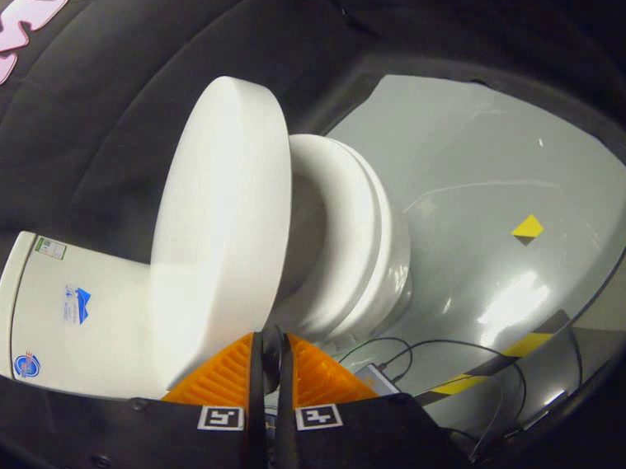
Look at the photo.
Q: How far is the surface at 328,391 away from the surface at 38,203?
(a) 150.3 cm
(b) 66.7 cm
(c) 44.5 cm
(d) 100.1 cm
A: (d) 100.1 cm
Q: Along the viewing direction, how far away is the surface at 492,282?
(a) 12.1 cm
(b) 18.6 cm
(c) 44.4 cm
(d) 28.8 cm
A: (c) 44.4 cm
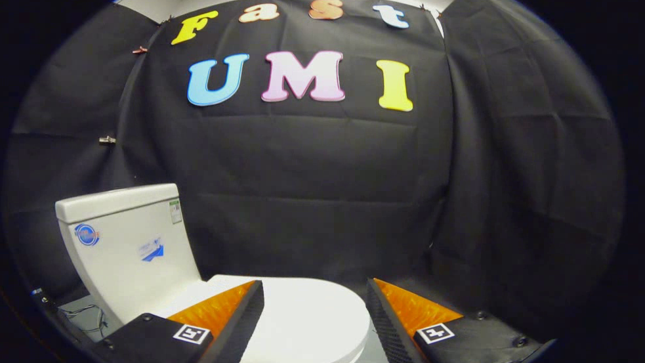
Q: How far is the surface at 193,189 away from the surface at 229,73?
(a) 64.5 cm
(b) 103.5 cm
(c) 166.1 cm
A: (a) 64.5 cm
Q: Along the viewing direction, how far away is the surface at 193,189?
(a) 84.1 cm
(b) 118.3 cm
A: (a) 84.1 cm
